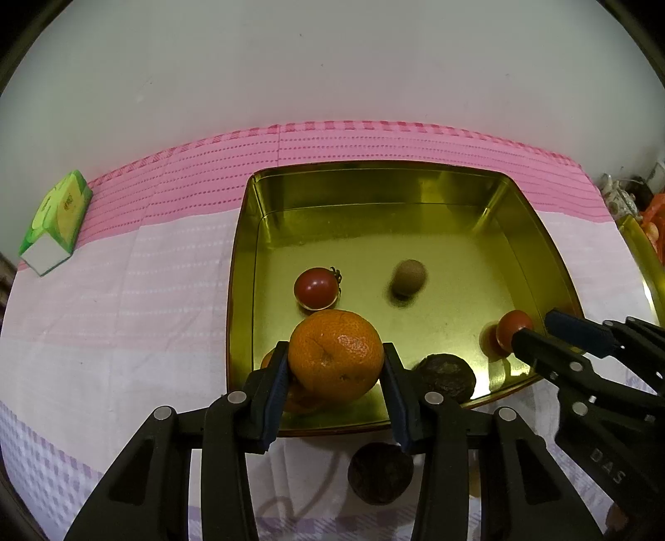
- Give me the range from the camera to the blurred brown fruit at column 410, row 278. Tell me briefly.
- Around 166 millimetres.
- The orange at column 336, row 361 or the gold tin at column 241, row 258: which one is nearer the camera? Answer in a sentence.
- The orange is closer.
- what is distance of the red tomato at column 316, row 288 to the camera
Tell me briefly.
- 156 millimetres or so.
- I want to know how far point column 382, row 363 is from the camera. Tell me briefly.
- Looks like 101 millimetres.
